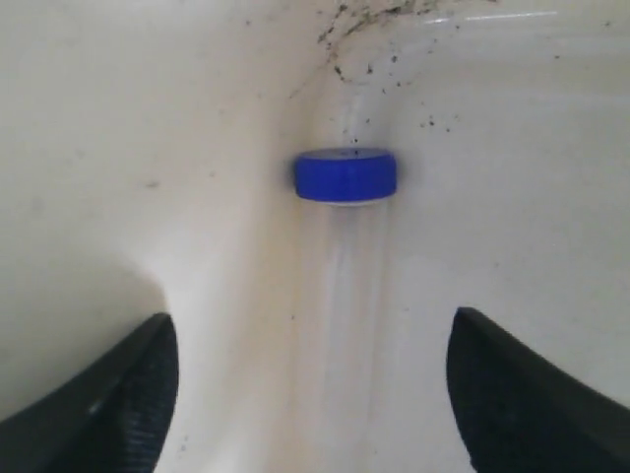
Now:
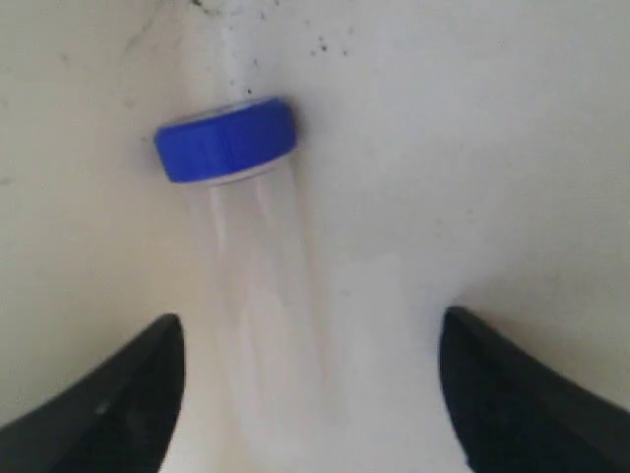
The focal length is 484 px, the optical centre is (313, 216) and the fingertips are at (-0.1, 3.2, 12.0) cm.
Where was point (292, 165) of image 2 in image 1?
[389, 204]
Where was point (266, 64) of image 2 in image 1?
[376, 124]
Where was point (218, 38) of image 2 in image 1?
[344, 99]
